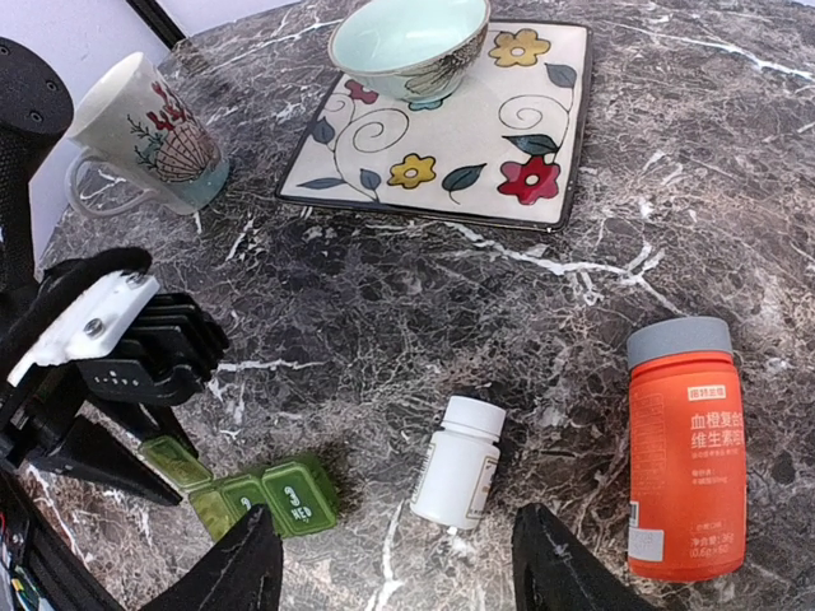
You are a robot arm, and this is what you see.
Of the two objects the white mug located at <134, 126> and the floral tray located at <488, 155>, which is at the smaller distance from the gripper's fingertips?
the floral tray
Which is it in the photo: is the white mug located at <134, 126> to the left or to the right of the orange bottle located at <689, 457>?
left
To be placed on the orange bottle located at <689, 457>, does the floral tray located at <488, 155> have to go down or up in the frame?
down
